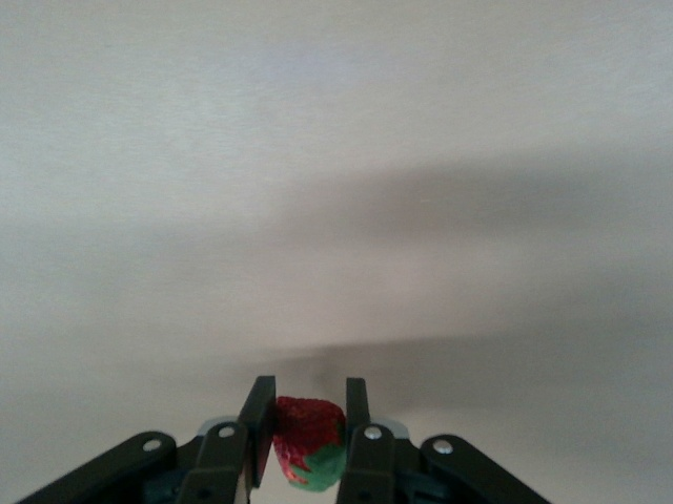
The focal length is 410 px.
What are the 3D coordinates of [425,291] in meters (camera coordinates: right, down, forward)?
(0.037, 0.016, 0.175)

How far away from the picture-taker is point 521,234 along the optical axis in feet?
0.543

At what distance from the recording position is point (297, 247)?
0.175 meters

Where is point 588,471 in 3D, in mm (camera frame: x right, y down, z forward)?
(116, 102, 188)

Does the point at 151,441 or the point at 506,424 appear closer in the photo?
the point at 151,441

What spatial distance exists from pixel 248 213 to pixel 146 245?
0.164ft

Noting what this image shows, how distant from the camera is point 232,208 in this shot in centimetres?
17.4

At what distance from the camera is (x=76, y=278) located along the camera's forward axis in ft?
0.618

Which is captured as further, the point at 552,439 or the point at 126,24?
the point at 552,439

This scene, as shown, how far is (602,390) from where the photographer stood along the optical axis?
178 millimetres

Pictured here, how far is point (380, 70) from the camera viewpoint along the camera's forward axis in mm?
156

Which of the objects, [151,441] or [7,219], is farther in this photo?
[7,219]

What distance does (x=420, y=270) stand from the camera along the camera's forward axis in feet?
0.567

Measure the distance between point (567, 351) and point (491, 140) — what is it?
97 millimetres

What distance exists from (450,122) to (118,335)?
7.01 inches

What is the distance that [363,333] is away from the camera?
0.596 feet

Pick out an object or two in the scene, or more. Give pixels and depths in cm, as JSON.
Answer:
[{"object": "strawberry", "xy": [308, 429], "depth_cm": 14.1}]

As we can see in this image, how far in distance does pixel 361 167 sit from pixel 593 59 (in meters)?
0.094
